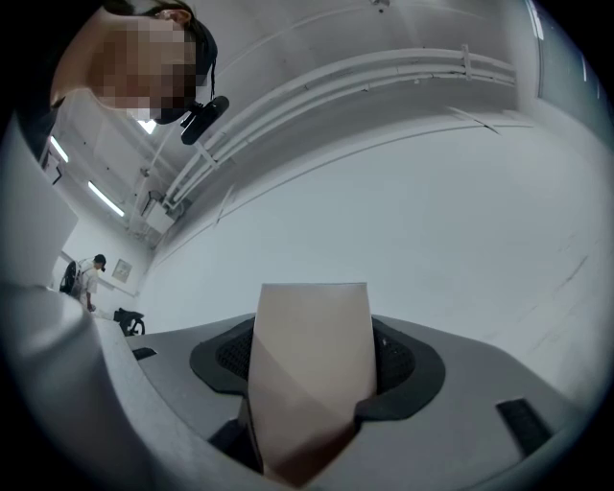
Of point (381, 154) and point (434, 244), nearest the camera position is point (434, 244).
Relative to the camera, point (260, 208) sits at a depth of 96.3 centimetres.
Looking through the camera, point (215, 195) is about 205.5 centimetres away.
Measured from the camera, the closer of point (398, 223) and point (337, 222) is point (398, 223).
The camera depth at point (323, 109) is 171.3 centimetres.
A straight line from point (434, 244) to point (215, 195) would be 267.8 centimetres long.
